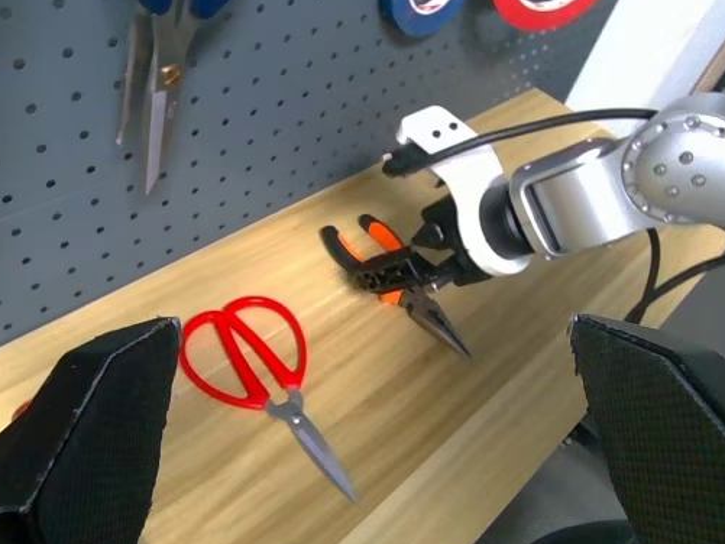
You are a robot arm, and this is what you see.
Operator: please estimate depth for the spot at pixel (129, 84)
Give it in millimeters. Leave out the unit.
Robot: 300
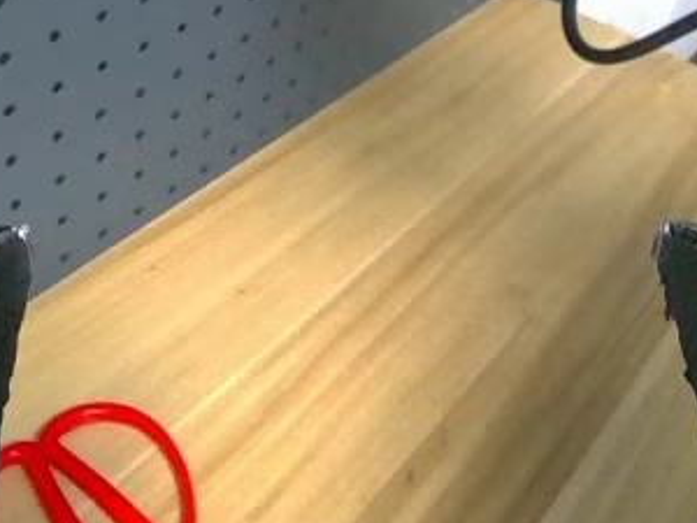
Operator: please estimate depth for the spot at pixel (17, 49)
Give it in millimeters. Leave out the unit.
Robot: 320
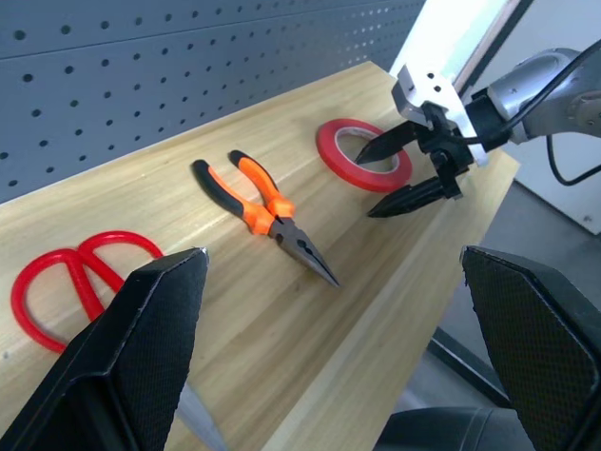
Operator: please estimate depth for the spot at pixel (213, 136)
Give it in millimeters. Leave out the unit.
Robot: 362
